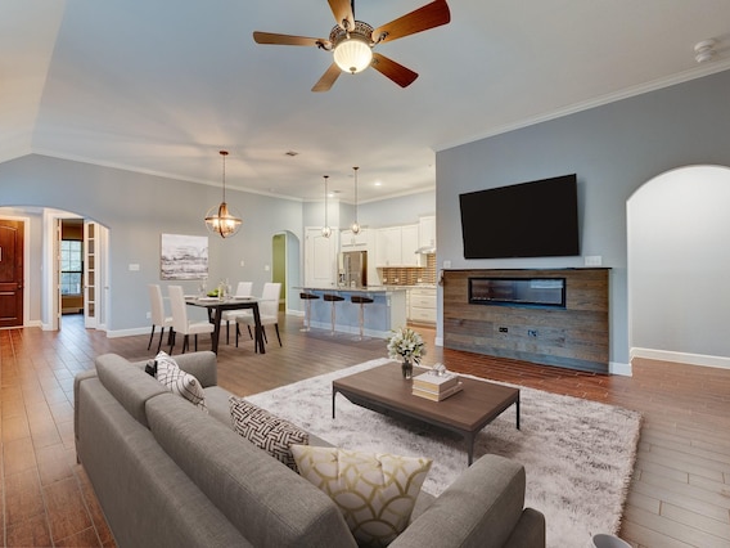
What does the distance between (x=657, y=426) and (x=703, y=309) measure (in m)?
2.78

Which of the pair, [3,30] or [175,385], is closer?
[175,385]

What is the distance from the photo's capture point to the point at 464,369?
174 inches

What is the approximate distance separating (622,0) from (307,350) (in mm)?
5015

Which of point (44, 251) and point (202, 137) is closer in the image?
point (202, 137)

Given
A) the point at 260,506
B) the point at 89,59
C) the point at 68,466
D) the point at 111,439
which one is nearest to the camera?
the point at 260,506

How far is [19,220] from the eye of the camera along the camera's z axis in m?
7.84

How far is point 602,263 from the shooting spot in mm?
4395

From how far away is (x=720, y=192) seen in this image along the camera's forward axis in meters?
4.57

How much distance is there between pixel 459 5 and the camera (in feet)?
9.04

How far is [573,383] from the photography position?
3.88 meters

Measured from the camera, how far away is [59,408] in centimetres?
317

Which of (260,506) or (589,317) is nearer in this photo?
(260,506)

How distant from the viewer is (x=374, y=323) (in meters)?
6.63

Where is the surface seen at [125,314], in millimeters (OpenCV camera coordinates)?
(-4447, 755, 6658)

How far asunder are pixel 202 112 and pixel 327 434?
404 centimetres

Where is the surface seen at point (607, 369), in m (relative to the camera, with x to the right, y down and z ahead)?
(2.83, 1.12, 4.26)

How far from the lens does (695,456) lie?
2.42 m

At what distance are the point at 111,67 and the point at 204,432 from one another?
397 cm

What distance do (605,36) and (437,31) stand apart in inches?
58.1

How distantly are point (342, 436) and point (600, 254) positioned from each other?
149 inches

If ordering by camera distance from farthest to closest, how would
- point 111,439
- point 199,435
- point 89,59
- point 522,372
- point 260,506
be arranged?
point 522,372 → point 89,59 → point 111,439 → point 199,435 → point 260,506

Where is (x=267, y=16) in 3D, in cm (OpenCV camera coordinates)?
(-76, -202, 284)
